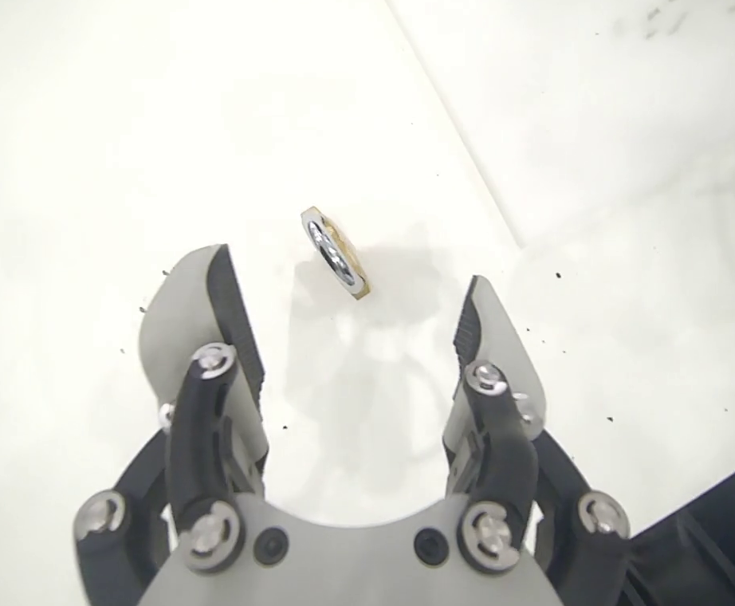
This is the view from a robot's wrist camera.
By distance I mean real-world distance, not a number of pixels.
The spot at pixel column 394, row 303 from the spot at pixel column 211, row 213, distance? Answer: 0.104 metres.
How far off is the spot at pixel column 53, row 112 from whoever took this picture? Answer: 0.182 metres.
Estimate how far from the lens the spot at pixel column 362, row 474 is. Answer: 0.208 metres.
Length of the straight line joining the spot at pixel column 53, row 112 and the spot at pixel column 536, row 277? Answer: 0.265 metres.
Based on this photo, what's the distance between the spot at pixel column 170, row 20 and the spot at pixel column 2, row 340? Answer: 0.195 metres.
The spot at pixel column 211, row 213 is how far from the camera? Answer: 0.189 metres.
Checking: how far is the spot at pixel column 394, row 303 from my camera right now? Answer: 0.195 metres.
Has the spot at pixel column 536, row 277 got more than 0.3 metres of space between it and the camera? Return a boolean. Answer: False
